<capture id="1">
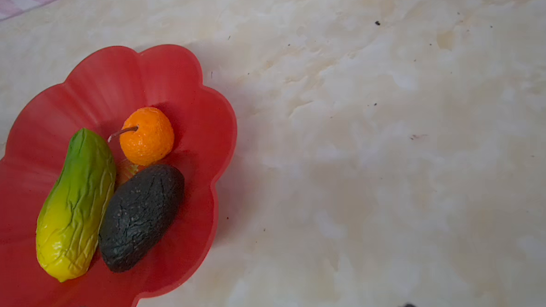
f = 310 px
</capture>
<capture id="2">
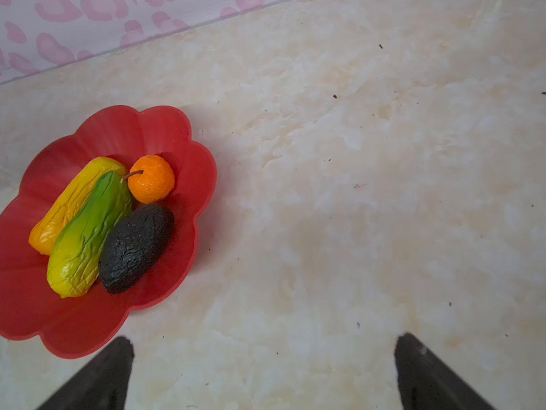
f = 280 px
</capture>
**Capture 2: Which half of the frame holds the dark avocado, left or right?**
left

